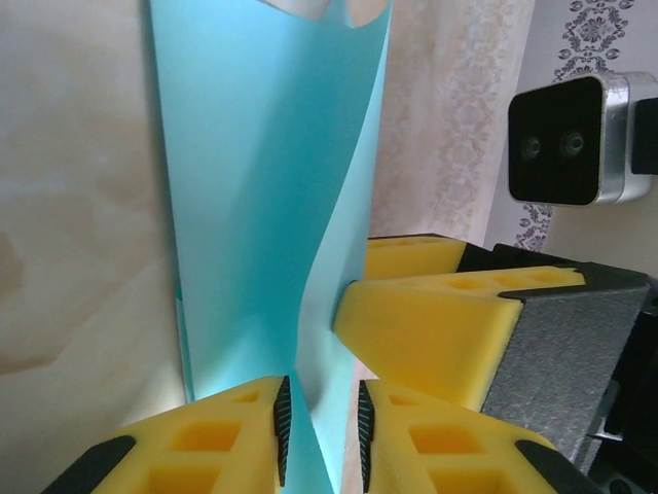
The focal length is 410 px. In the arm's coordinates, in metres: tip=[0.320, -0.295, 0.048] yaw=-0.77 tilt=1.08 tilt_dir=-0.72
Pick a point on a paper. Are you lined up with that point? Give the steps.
Paper: at (270, 93)
Spot straight below the gripper: (225, 358)
Gap right in the image: about 0.025 m
Gap up in the image: about 0.065 m
Image right, in the arm's axes = (cos(yaw), sin(yaw)) = (cos(-0.77), sin(-0.77)) = (0.718, -0.696)
Image up, in the arm's axes = (-sin(yaw), cos(yaw)) = (0.696, 0.718)
Move = gap right * image right + gap up * image up = 0.025 * (0.718, -0.696) + 0.065 * (0.696, 0.718) = (0.063, 0.029) m
New position = tip + move = (0.320, -0.295) + (0.063, 0.029) = (0.383, -0.266) m
Length of the move = sqrt(0.063^2 + 0.029^2) = 0.069 m
Lined up (within 0.02 m)? 0.069 >= 0.02, so no
